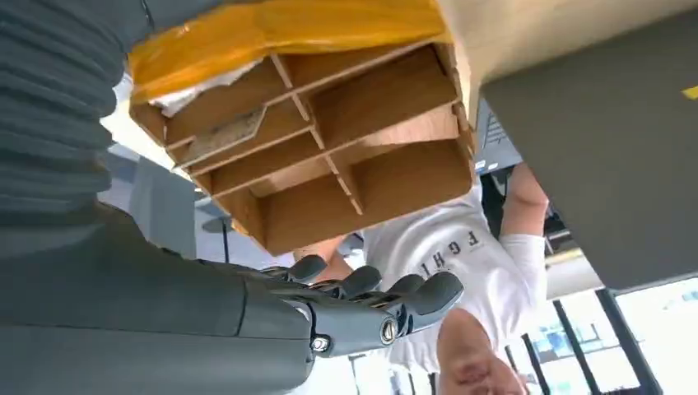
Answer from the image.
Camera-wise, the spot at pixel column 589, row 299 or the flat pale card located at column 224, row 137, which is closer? The flat pale card located at column 224, row 137, it seems.
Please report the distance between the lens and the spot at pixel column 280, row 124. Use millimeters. It's 242 millimeters away.
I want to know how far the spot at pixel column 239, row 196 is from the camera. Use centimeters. Roughly 31.2 centimeters.
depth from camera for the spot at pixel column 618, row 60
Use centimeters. Close to 34.6 centimeters.
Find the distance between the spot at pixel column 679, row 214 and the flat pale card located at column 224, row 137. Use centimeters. The distance is about 32.9 centimeters.
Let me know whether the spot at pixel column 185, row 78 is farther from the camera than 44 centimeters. no
